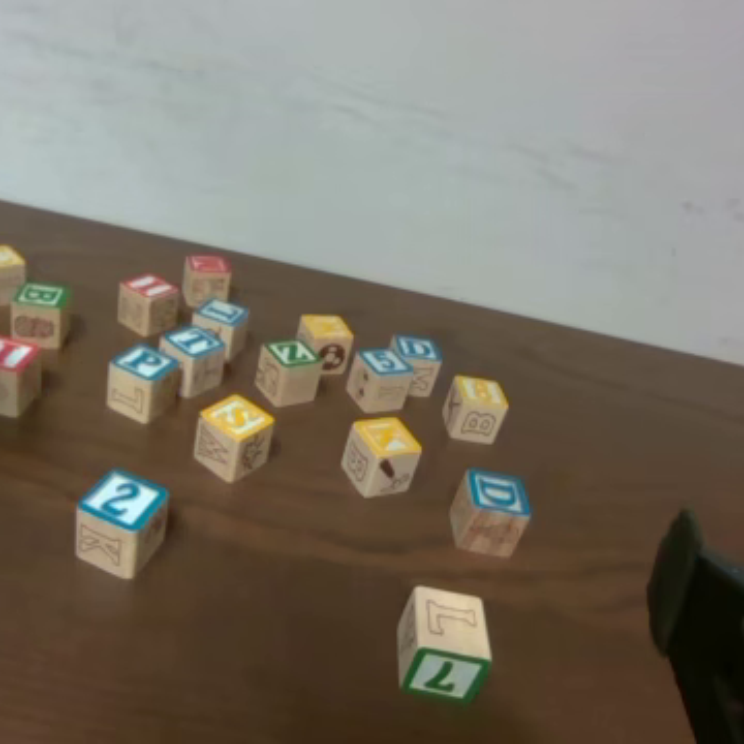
- If the picture were flipped upside down, would the green-lettered cube near 445,658 be below the yellow-faced cube near 234,435? Answer in JSON.
- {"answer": "no"}
- Stitching this image onto the left end of a panorama, would the yellow-faced cube near 234,435 sit nearer the stitch line than the far edge? Answer in JSON.
- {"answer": "no"}
- Which image half, left or right, should the arm drop a lid in so it shares a side with the yellow-faced cube near 234,435? Answer in JSON.
- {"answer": "left"}
